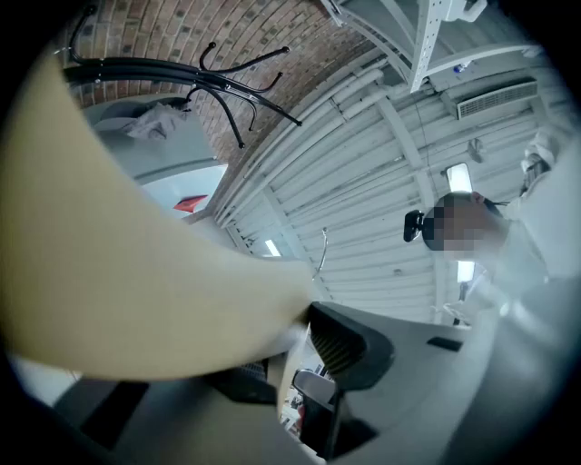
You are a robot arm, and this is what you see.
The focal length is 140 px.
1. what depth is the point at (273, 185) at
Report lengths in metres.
roughly 2.187m
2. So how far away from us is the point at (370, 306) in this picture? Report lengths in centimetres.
roughly 218.3cm
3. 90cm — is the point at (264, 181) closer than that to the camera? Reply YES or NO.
NO
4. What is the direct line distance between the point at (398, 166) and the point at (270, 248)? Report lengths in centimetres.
roughly 215.4cm
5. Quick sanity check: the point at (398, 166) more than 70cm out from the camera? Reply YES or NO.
YES
